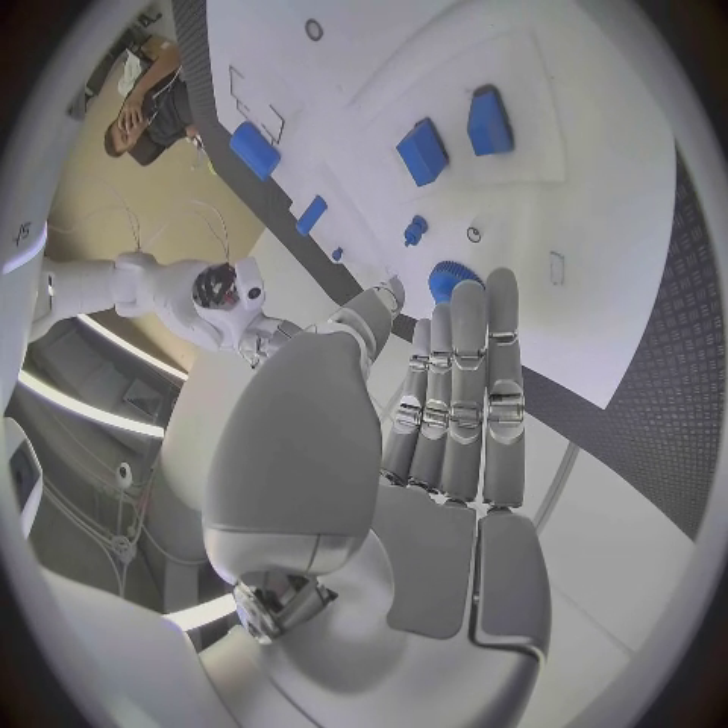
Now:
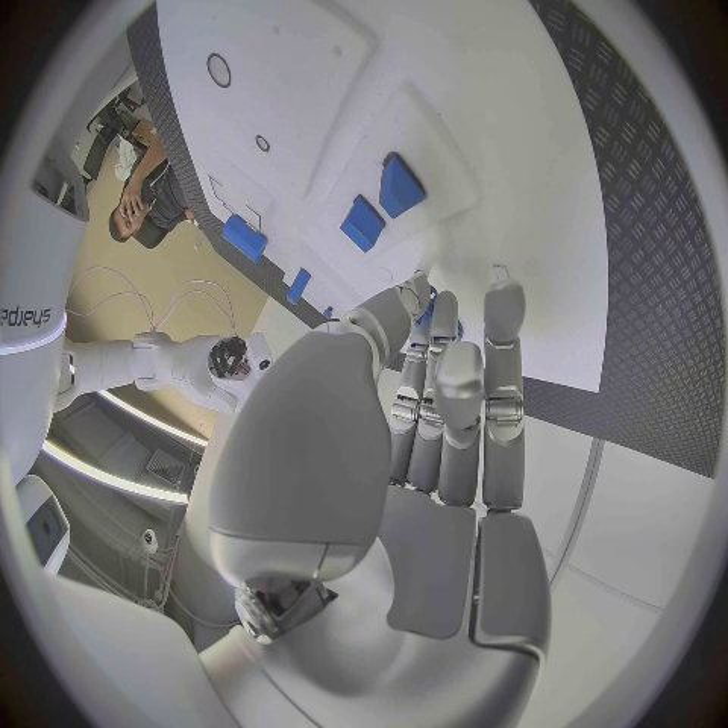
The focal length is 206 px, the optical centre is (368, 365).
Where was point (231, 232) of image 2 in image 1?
[240, 142]
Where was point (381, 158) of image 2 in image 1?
[473, 86]
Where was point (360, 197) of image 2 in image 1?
[427, 121]
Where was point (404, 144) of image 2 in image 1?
[506, 83]
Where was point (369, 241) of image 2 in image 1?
[430, 174]
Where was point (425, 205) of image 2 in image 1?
[505, 158]
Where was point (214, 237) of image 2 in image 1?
[218, 150]
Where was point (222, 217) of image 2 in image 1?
[230, 126]
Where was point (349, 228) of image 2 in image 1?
[410, 150]
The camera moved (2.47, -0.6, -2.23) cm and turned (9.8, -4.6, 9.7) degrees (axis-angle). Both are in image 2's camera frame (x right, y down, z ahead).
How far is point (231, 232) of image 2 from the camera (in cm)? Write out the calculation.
In image 1: (240, 142)
Lens distortion: too large to triangulate
Depth ≈ 21.5 cm
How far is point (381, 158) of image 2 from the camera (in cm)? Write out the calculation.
In image 1: (473, 86)
Lens distortion: too large to triangulate
Depth ≈ 8.1 cm
